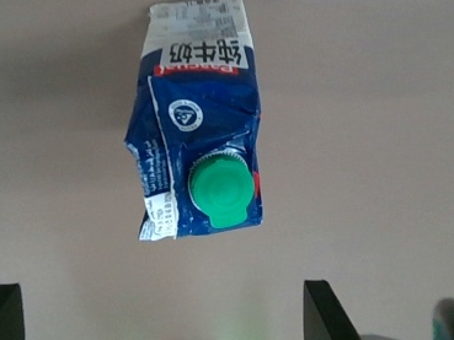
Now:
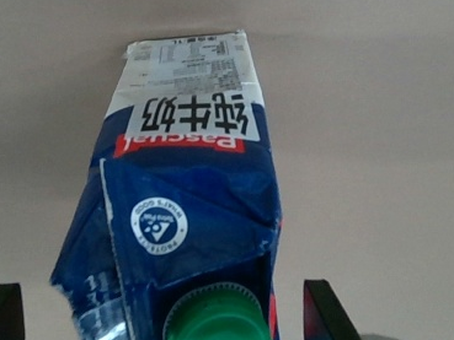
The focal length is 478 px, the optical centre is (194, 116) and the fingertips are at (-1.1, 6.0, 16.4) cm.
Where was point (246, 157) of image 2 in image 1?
[239, 77]
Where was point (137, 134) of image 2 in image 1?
[167, 64]
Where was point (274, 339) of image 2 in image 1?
[257, 194]
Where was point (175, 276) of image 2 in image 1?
[196, 142]
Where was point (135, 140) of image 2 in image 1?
[167, 68]
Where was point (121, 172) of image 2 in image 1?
[161, 84]
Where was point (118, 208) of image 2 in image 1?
[161, 104]
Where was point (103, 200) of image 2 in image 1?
[152, 100]
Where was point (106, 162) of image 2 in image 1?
[152, 78]
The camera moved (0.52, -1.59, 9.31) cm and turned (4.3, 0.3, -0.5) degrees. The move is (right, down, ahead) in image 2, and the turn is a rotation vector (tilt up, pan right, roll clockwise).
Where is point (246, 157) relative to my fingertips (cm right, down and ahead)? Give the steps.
Match in image 1: (239, 77)
Lens distortion: small
With the camera's turn undone = (239, 77) rotated by (-4.3, -0.3, 0.5) degrees = (237, 113)
Shift in y = 113 - 157 = -44 px
Pixels from centre = 113 - 116 = -3 px
Depth = (focal length * move down - pixels from centre * move ahead) / shift = (478 * (-1.59) - (-3) * 9.31) / (-44) = (-760.02 - (-27.93)) / (-44) = -732.09 / (-44) = 16.6 cm
Right of the camera = (x - centre x) * depth / focal length = (246 - 194) * 16.6 / 478 = 1.8 cm
Down from the camera = (y - centre y) * depth / focal length = (157 - 116) * 16.6 / 478 = 1.4 cm
Offset = (right, down, depth) - fingertips = (1.8, 1.4, 16.6) - (-1.1, 6.0, 16.4) = (2.9, -4.6, 0.2) cm
If I closed now, would that point be between the fingertips? no
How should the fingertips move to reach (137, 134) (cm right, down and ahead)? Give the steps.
Match in image 1: (167, 64)
Lens distortion: small
With the camera's turn undone = (167, 64) rotated by (-4.3, -0.3, 0.5) degrees = (165, 100)
Shift in y = 100 - 134 = -34 px
Pixels from centre = 100 - 116 = -16 px
Depth = (focal length * move down - pixels from centre * move ahead) / shift = (478 * (-1.59) - (-16) * 9.31) / (-34) = (-760.02 - (-148.96)) / (-34) = -611.06 / (-34) = 18.0 cm
Right of the camera = (x - centre x) * depth / focal length = (137 - 194) * 18.0 / 478 = -2.1 cm
Down from the camera = (y - centre y) * depth / focal length = (134 - 116) * 18.0 / 478 = 0.7 cm
Offset = (right, down, depth) - fingertips = (-2.1, 0.7, 18.0) - (-1.1, 6.0, 16.4) = (-1.0, -5.3, 1.6) cm
If I closed now, would that point be between the fingertips? no
